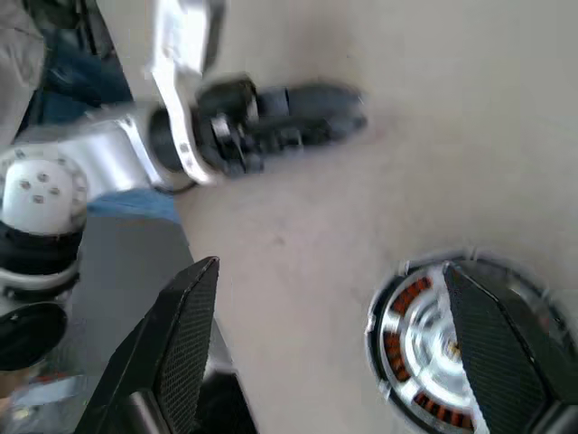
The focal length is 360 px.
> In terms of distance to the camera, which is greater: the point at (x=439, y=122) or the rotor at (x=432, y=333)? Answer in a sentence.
As for the point at (x=439, y=122) and the rotor at (x=432, y=333), the farther away is the point at (x=439, y=122).
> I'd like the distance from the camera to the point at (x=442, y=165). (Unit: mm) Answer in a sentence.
In this image, the depth of the point at (x=442, y=165) is roughly 183 mm.
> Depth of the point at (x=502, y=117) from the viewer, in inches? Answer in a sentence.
In this image, the depth of the point at (x=502, y=117) is roughly 6.6 in.
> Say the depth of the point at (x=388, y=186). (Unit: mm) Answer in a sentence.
The range from the camera to the point at (x=388, y=186) is 199 mm.
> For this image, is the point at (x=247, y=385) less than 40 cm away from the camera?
yes
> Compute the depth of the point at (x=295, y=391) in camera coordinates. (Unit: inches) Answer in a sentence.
Looking through the camera, the point at (x=295, y=391) is about 9.1 in away.
